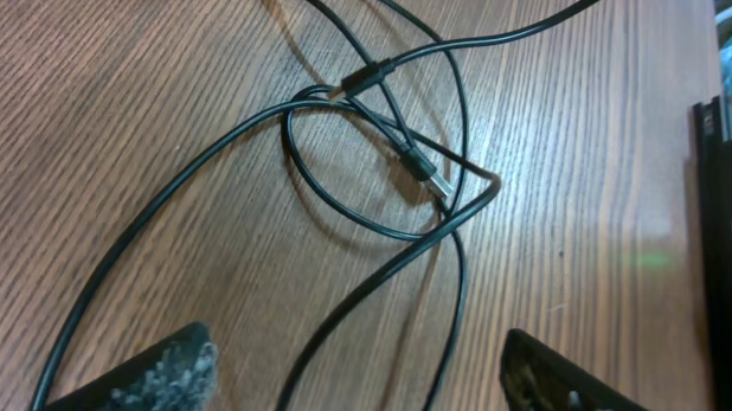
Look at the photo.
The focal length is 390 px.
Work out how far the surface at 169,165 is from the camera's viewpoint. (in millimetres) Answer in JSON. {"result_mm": 143}
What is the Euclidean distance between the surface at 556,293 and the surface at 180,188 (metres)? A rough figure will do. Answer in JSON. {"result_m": 0.20}
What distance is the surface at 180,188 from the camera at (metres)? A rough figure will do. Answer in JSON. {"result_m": 0.14}
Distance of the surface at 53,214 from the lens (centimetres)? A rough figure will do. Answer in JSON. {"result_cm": 12}
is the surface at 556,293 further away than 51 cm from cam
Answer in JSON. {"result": false}
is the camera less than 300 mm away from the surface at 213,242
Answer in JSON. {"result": true}
